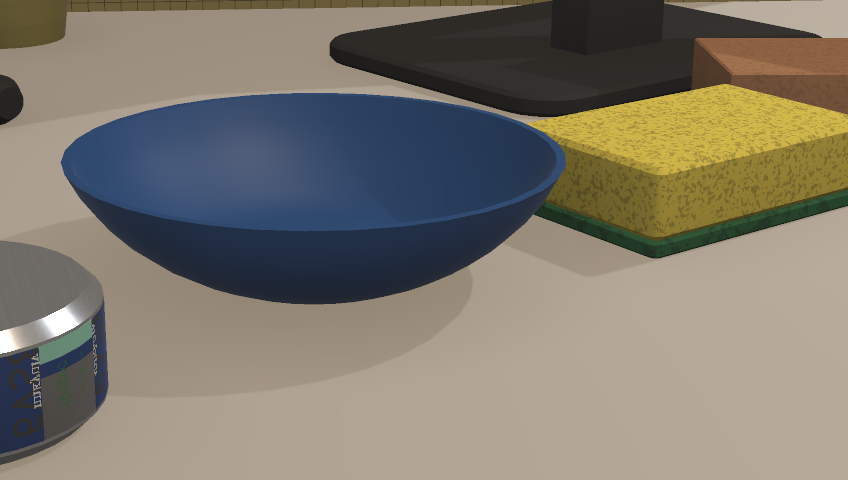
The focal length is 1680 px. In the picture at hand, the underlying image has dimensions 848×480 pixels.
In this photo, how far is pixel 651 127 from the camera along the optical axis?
0.61 m

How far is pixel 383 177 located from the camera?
607 mm

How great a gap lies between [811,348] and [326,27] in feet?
1.60

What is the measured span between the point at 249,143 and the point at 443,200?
0.08 m

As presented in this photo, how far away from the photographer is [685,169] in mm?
565

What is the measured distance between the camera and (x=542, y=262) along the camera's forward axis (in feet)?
1.85

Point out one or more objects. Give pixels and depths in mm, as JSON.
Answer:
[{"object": "bowl", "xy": [313, 186], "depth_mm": 607}, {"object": "sponge", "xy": [695, 168], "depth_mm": 568}]

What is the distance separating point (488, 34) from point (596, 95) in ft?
0.42

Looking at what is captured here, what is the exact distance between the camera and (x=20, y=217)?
0.60 metres

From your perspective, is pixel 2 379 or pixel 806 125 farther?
pixel 806 125

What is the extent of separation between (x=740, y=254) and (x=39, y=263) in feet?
0.80

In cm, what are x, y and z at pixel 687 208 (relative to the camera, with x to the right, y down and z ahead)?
(8.9, -1.1, 57.1)

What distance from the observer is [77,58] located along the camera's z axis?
848 mm

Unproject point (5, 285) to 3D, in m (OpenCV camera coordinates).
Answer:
(-0.108, 0.012, 0.436)

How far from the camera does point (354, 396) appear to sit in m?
0.46

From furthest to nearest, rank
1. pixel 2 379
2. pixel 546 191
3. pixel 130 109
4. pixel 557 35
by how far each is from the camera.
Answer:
pixel 557 35, pixel 130 109, pixel 546 191, pixel 2 379

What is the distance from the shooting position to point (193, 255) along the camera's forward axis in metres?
0.49

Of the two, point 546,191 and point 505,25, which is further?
point 505,25
